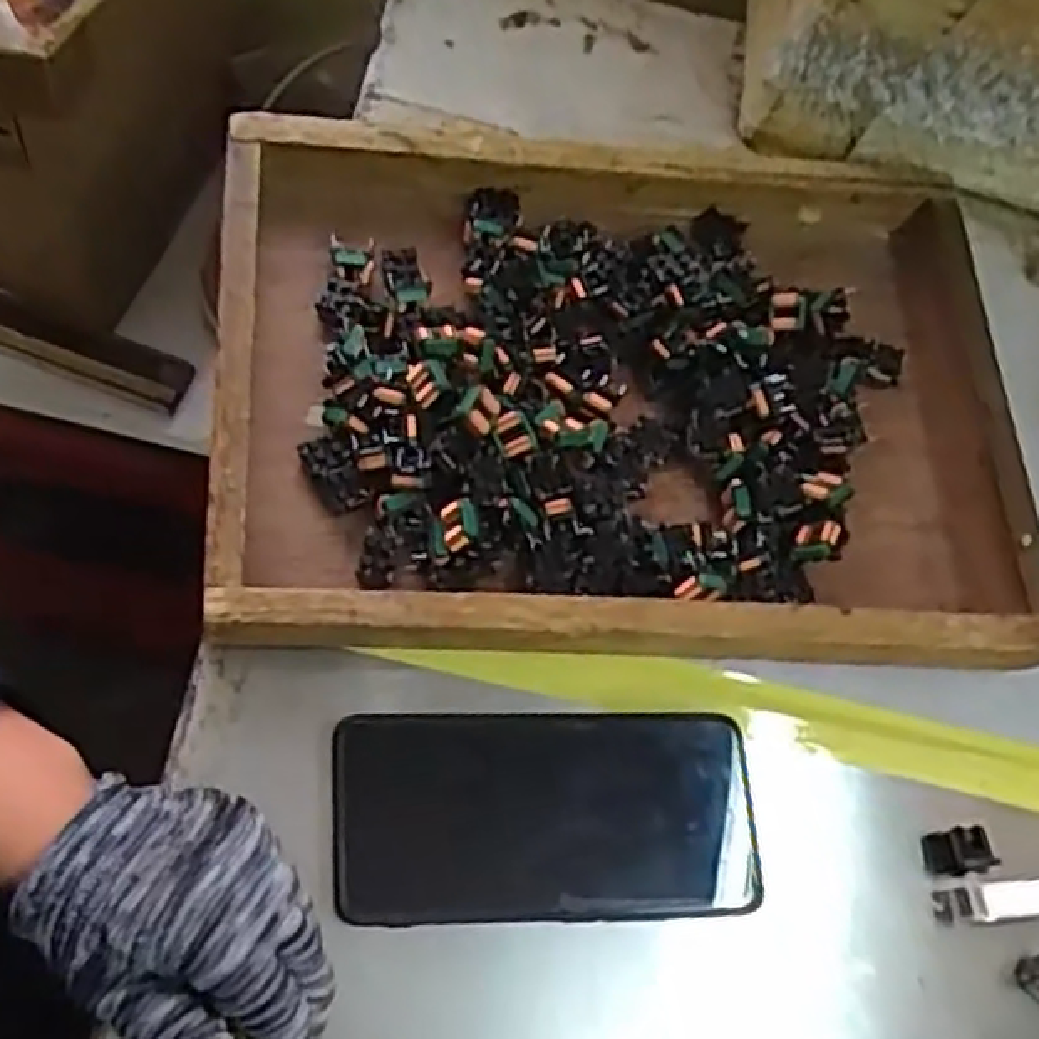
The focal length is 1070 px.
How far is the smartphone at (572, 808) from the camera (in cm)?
40.7
